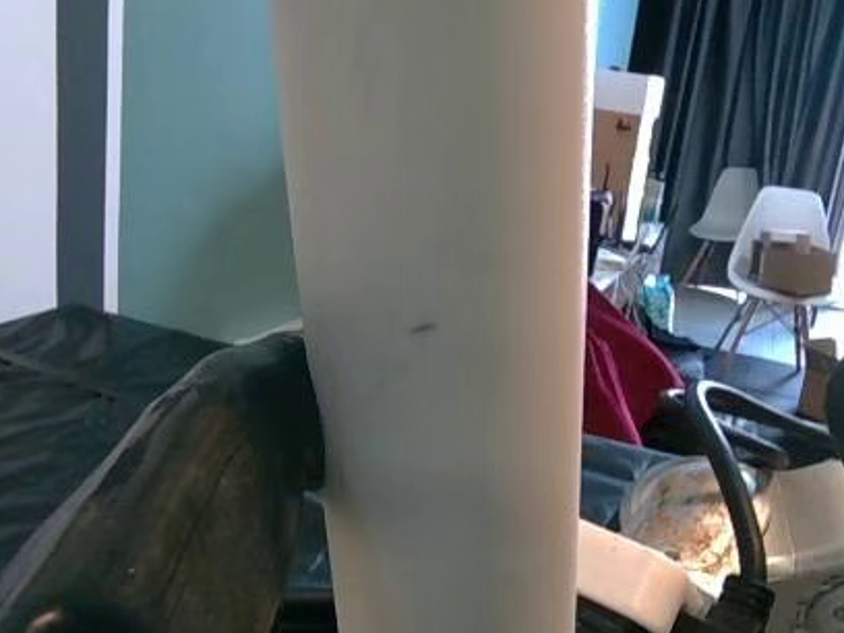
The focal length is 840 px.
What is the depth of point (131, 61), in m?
0.916
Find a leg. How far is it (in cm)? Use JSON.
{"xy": [435, 265], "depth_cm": 7.7}
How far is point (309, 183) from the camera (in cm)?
7.9
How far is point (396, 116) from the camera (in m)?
0.072
